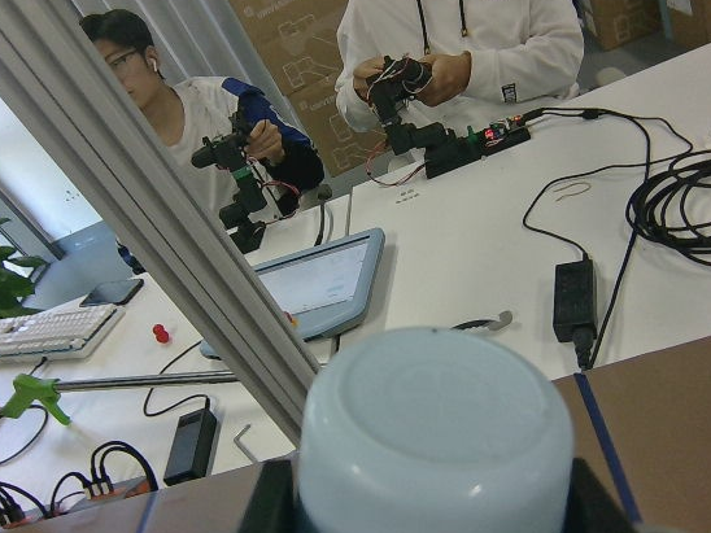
From where the picture was taken, the spot at (348, 195) is about 120.9cm away.
Between the spot at (618, 105) and the spot at (430, 8), the nearer to the camera turns out to be the spot at (618, 105).
The estimated depth of the spot at (677, 235) from the camera is 71.9cm.
